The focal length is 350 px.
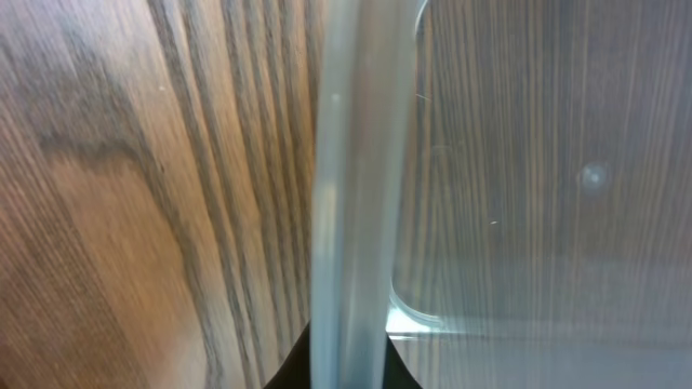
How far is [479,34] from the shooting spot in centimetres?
12.0

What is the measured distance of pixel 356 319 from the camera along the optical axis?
157mm

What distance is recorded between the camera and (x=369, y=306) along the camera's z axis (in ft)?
0.511

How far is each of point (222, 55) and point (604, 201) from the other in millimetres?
160

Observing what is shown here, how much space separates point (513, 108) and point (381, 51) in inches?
2.11

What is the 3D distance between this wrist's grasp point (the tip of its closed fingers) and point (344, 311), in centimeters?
6.3

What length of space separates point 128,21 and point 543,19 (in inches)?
5.57

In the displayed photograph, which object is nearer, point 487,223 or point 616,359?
point 487,223

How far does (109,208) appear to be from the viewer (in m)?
0.143

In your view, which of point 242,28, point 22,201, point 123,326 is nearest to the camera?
point 242,28

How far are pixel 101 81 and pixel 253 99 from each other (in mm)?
55

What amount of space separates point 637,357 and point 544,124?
13.5cm

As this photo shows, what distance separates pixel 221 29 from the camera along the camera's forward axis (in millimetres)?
119

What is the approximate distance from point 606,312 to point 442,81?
136 millimetres

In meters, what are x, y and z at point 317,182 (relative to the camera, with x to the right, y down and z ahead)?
(-0.011, -0.005, 0.136)

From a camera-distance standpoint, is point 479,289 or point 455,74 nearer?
point 455,74

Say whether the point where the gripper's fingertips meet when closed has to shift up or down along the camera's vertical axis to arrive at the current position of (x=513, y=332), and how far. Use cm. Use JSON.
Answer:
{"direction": "down", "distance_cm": 3.2}

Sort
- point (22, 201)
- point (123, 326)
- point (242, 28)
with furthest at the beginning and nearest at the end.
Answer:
point (123, 326) > point (22, 201) > point (242, 28)

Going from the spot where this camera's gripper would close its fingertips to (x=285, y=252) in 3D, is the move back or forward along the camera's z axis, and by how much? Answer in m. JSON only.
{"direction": "forward", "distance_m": 0.055}

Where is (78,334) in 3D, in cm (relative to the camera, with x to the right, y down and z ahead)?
(-12.9, 6.6, 16.6)

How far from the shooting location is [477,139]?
134 millimetres

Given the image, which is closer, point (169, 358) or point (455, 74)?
point (455, 74)

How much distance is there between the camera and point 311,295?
154mm

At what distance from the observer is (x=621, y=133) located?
5.24 inches

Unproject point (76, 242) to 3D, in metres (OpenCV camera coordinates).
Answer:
(-0.115, 0.020, 0.148)

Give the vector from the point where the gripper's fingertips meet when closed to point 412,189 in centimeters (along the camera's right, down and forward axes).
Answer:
(2.7, -3.6, 4.5)

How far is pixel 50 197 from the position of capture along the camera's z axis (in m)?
0.140
